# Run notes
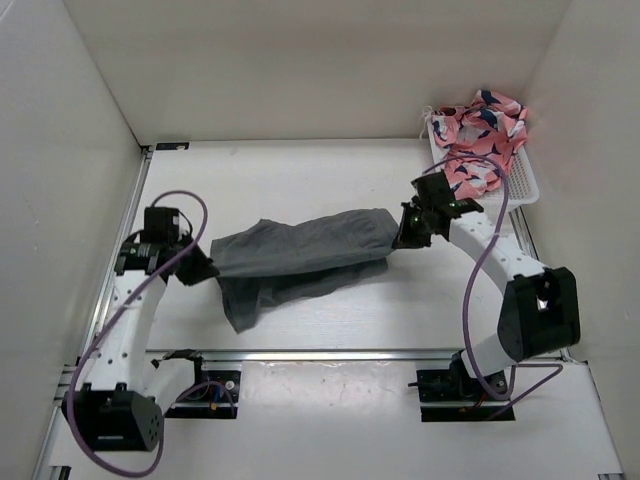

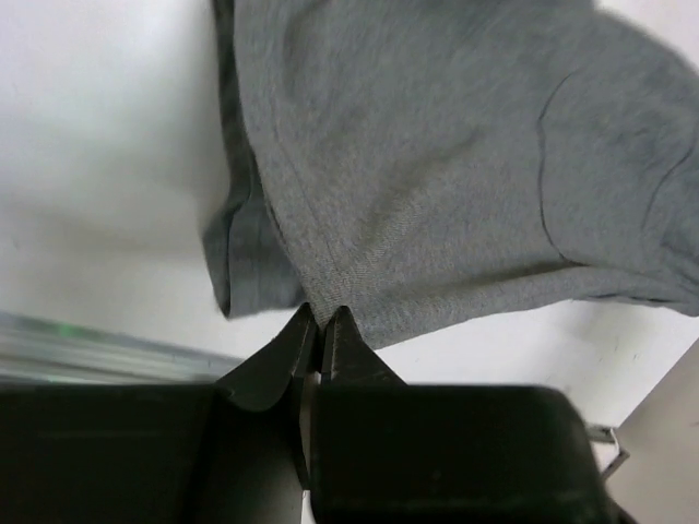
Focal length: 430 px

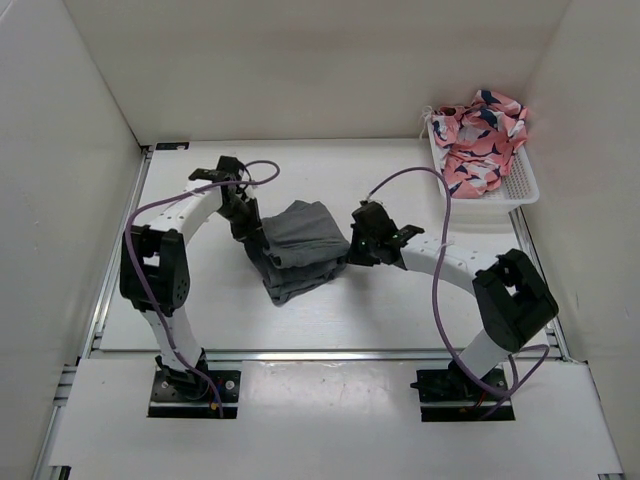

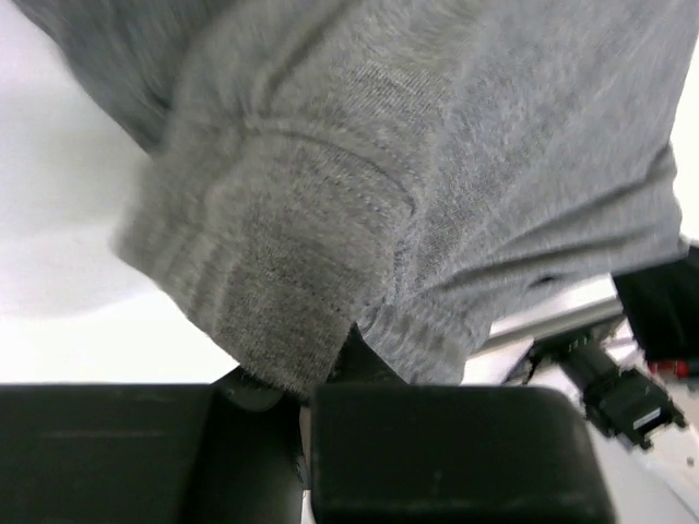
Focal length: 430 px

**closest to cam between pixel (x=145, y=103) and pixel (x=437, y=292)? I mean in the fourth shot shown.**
pixel (x=145, y=103)

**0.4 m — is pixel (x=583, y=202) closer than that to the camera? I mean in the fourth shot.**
yes

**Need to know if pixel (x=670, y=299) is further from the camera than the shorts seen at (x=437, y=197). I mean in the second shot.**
yes

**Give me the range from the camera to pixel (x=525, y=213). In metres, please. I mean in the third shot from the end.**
0.333

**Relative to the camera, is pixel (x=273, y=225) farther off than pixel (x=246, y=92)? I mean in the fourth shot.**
no

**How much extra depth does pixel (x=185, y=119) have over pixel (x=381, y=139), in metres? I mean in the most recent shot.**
0.028

